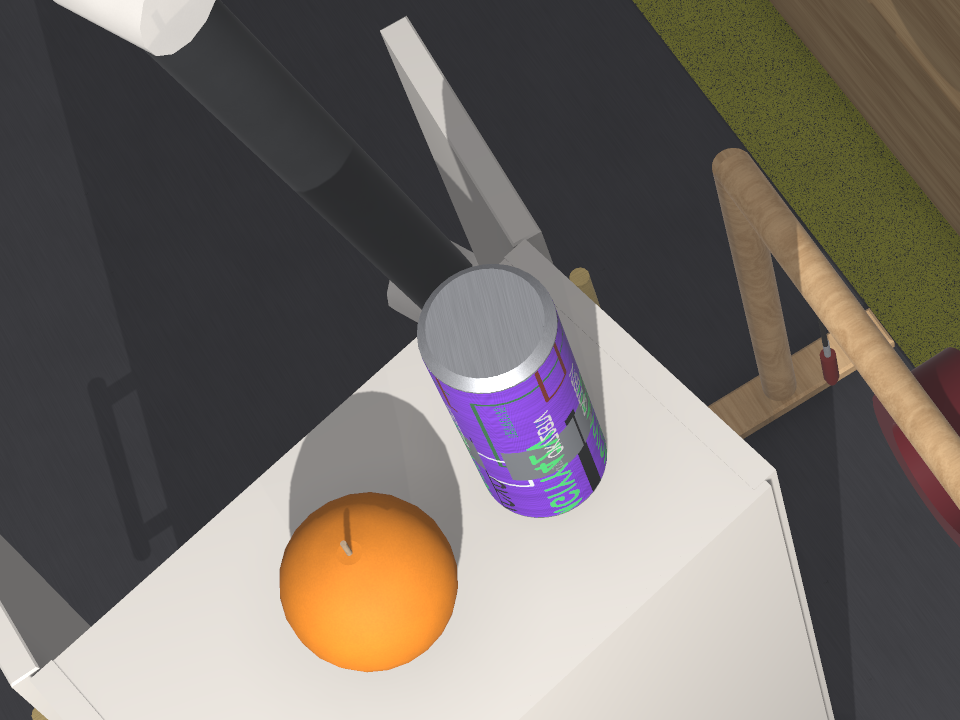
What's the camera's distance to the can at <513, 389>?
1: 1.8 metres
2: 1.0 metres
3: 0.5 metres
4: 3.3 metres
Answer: 2
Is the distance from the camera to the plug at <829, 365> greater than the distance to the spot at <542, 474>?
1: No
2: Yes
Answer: 2
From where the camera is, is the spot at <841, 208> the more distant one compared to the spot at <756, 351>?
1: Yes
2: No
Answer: 1
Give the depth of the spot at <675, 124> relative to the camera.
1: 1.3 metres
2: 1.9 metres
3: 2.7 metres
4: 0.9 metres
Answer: 2
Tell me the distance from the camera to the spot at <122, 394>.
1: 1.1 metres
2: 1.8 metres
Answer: 2
